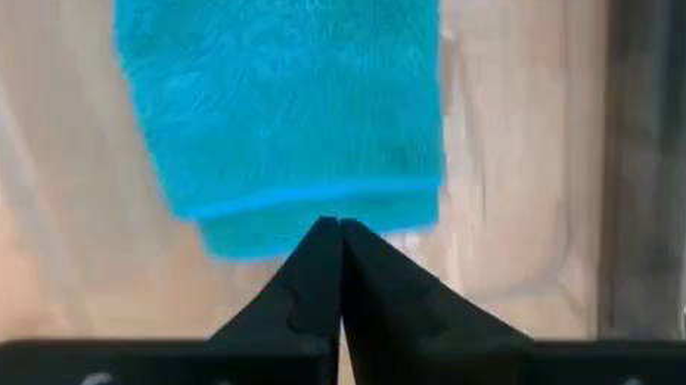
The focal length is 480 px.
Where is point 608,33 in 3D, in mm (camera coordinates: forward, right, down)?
(174, 92, -56)

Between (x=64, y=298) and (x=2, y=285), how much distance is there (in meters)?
0.028

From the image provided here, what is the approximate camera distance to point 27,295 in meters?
0.200

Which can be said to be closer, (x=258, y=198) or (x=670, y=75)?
(x=258, y=198)

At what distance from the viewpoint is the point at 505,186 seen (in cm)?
19.3

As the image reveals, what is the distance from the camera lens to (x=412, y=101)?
5.97 inches

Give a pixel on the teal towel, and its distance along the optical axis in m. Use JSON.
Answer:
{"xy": [275, 43], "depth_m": 0.137}

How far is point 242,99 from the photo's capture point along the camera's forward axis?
14.2cm

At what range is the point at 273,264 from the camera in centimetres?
20.0

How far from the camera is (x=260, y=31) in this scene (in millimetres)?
135

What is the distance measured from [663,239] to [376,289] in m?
0.174

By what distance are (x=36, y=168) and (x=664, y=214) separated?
0.248 m

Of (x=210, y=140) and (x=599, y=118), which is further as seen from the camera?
(x=599, y=118)

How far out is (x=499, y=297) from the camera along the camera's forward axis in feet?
0.695

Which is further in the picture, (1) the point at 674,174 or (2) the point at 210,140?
(1) the point at 674,174

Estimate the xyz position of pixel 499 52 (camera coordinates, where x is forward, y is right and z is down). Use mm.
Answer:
(175, 55, -50)

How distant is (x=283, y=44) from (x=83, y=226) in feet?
0.389

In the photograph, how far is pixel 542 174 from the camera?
19.2 centimetres
